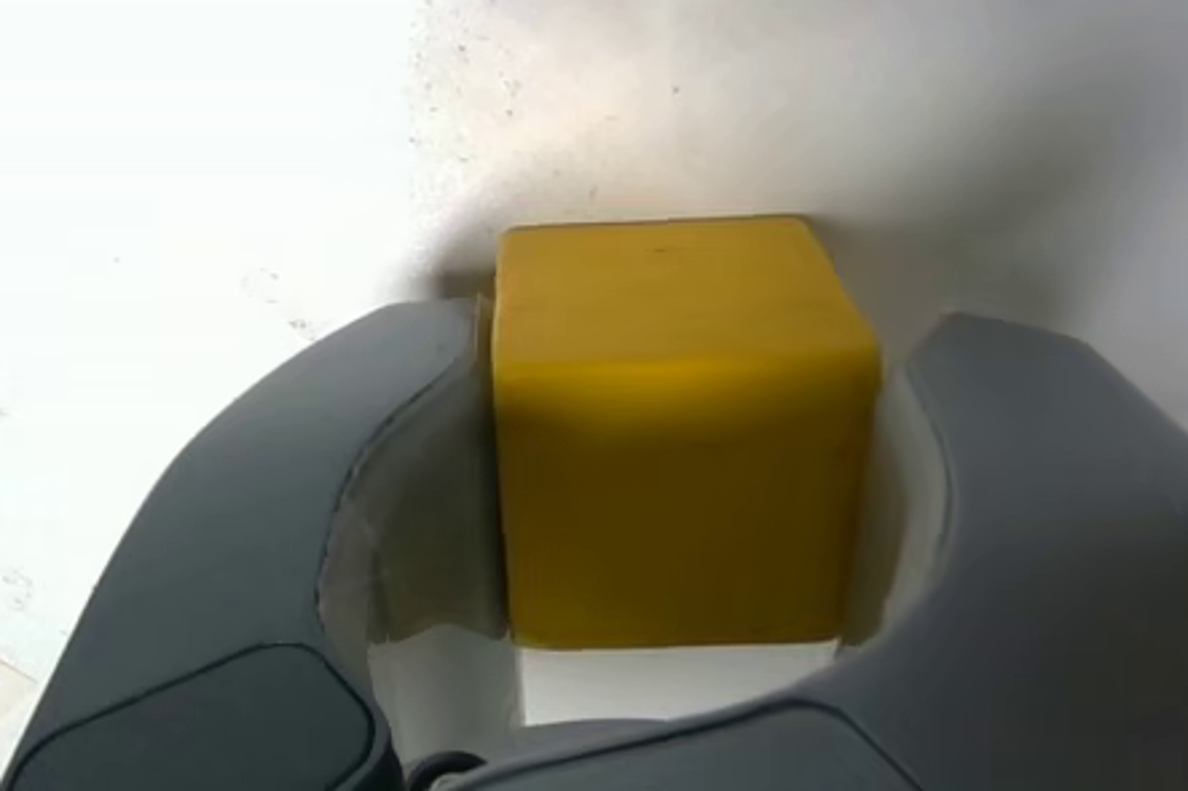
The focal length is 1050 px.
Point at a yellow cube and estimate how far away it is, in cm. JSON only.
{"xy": [690, 366], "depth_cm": 10.2}
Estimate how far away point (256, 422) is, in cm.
10.0
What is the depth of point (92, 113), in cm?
13.5
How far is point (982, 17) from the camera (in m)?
0.13
